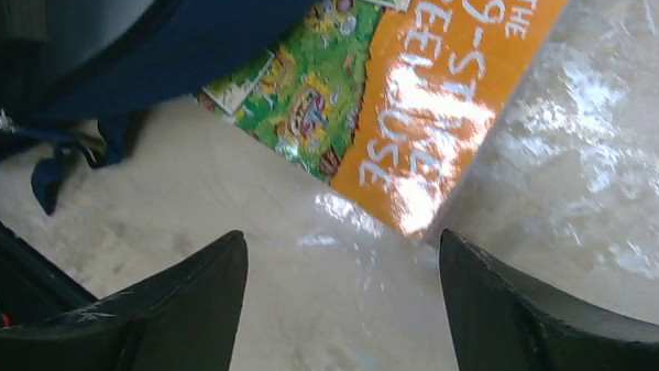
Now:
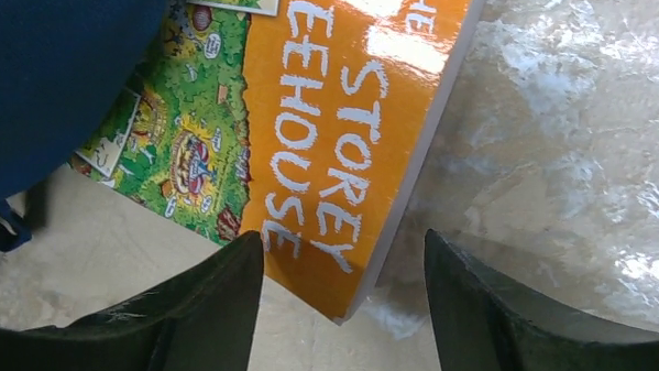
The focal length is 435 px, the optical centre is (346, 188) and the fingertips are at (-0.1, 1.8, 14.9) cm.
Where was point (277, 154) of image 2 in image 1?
[385, 111]
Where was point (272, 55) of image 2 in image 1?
[396, 38]
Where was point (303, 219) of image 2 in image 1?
[397, 162]
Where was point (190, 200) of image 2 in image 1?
[300, 140]
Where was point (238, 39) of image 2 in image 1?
[371, 23]
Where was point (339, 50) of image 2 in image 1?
[451, 41]
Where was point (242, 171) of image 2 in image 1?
[352, 121]
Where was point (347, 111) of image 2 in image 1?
[449, 85]
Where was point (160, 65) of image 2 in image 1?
[298, 33]
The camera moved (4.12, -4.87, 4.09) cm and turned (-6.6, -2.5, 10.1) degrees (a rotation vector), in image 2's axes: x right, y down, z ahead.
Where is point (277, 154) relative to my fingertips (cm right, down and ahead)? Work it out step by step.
In image 1: (385, 111)
Lens distortion: small
Corrected for the turn = (385, 111) rotated by (6.6, 2.5, -10.1) degrees = (386, 50)
Parallax in x = 386 - 277 = 109 px
Pixels from centre = 386 - 346 = 40 px
Depth = (focal length * move right - pixels from centre * move ahead) / parallax = (435 * 4.12 - 40 * 4.09) / 109 = (1792.2 - 163.6) / 109 = 1628.6 / 109 = 14.9 cm
Right of the camera = (x - centre x) * depth / focal length = (277 - 346) * 14.9 / 435 = -2.4 cm
Down from the camera = (y - centre y) * depth / focal length = (154 - 188) * 14.9 / 435 = -1.2 cm
From the fingertips = (right, down, depth) - fingertips = (-2.4, -1.2, 14.9) - (-0.1, 1.8, 14.9) = (-2.3, -3.0, 0.0) cm
Is that point where the fingertips would close? no
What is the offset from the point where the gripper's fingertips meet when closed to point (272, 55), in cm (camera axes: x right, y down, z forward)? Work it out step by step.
In image 1: (396, 38)
Lens distortion: small
Corrected for the turn = (396, 38) rotated by (6.6, 2.5, -10.1) degrees = (385, -30)
Parallax in x = 385 - 272 = 113 px
Pixels from centre = 385 - 346 = 39 px
Depth = (focal length * move right - pixels from centre * move ahead) / parallax = (435 * 4.12 - 39 * 4.09) / 113 = (1792.2 - 159.51) / 113 = 1632.69 / 113 = 14.4 cm
Right of the camera = (x - centre x) * depth / focal length = (272 - 346) * 14.4 / 435 = -2.4 cm
Down from the camera = (y - centre y) * depth / focal length = (55 - 188) * 14.4 / 435 = -4.4 cm
From the fingertips = (right, down, depth) - fingertips = (-2.4, -4.4, 14.4) - (-0.1, 1.8, 14.9) = (-2.3, -6.2, -0.5) cm
Is that point where the fingertips would close? no
